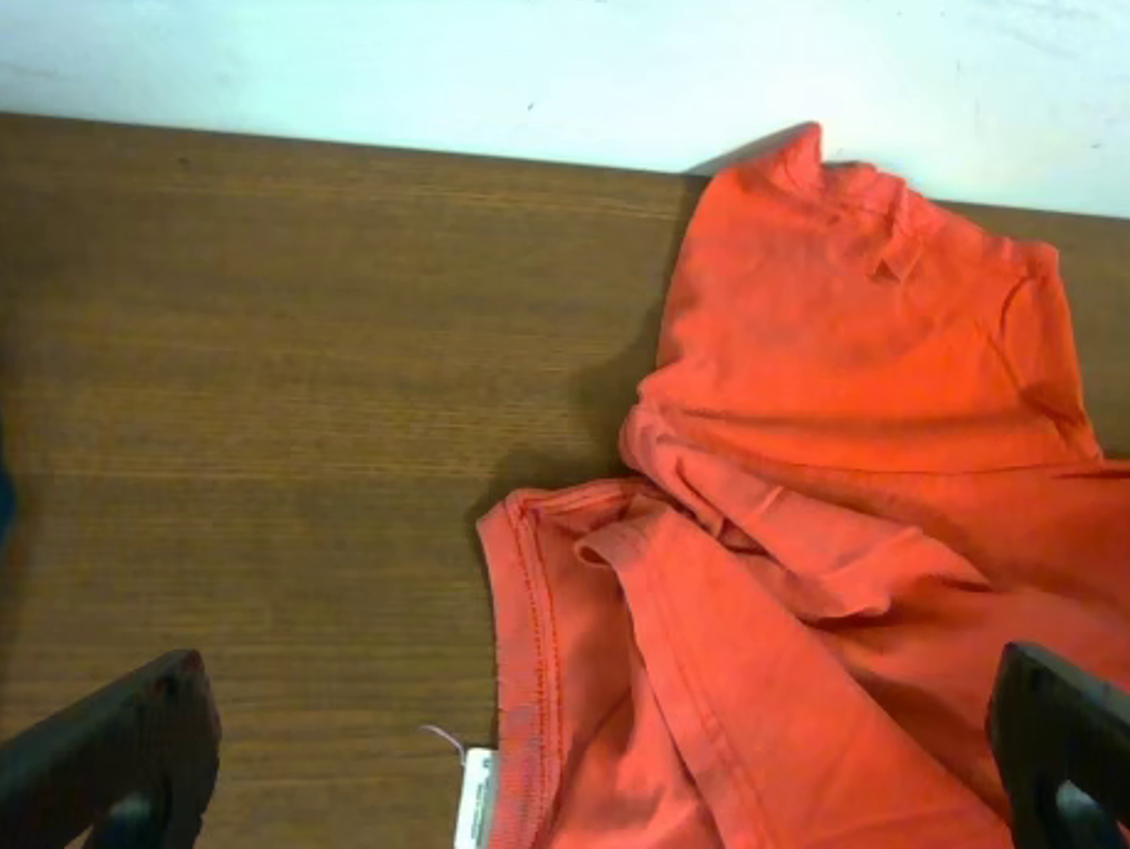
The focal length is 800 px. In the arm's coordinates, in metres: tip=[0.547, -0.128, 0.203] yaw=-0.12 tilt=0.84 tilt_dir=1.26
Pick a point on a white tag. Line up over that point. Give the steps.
White tag: pixel (477, 795)
Where the gripper would land: (484, 703)
Offset right in the image ≈ 0.000 m
Offset up in the image ≈ -0.029 m
Image right, in the arm's axes = (cos(yaw), sin(yaw)) = (cos(-0.12), sin(-0.12)) = (0.993, -0.120)
Image up, in the arm's axes = (-sin(yaw), cos(yaw)) = (0.120, 0.993)
Move = offset right × image right + offset up × image up = 0.000 × (0.993, -0.120) + (-0.029) × (0.120, 0.993) = (-0.003, -0.029) m
Target = tip + move = (0.547, -0.128) + (-0.003, -0.029) = (0.544, -0.157) m
Length of the move = √((-0.003)² + (-0.029)²) = 0.029 m
Lined up before the move (within 0.02 m)? 0.029 ≥ 0.02, so no
